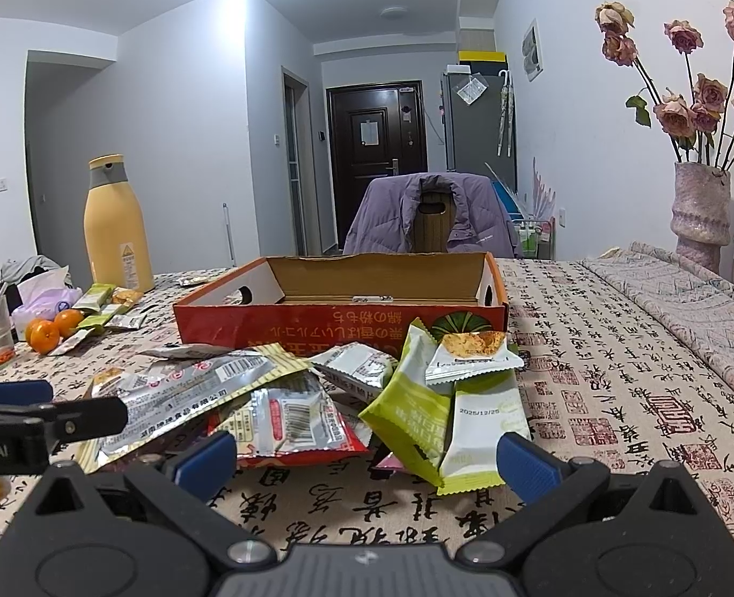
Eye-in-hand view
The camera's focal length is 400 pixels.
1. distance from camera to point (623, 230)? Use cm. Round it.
Approximately 118 cm
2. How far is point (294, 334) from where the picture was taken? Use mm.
Approximately 362 mm
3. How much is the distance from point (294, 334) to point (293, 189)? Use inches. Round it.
Approximately 147 in
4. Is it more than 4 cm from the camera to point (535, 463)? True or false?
True
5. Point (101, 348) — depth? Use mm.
Approximately 481 mm
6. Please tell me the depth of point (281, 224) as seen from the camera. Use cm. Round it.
Approximately 348 cm
